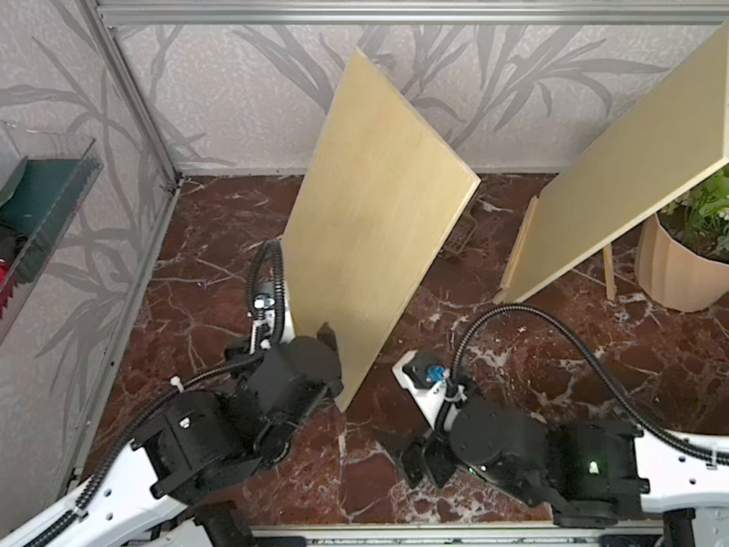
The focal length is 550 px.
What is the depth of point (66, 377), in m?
0.92
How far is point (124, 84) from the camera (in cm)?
104.7
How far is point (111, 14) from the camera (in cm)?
95.0
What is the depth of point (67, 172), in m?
0.72
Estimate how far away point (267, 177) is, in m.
1.24
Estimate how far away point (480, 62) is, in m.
1.07
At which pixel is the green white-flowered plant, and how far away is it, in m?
(716, 217), 0.942 m
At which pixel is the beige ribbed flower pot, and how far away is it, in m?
(673, 274), 0.924 m
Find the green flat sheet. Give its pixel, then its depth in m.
(38, 196), 0.776 m
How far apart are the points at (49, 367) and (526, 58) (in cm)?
97.8
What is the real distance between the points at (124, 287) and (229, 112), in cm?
40.8
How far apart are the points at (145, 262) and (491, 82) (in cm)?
79.7
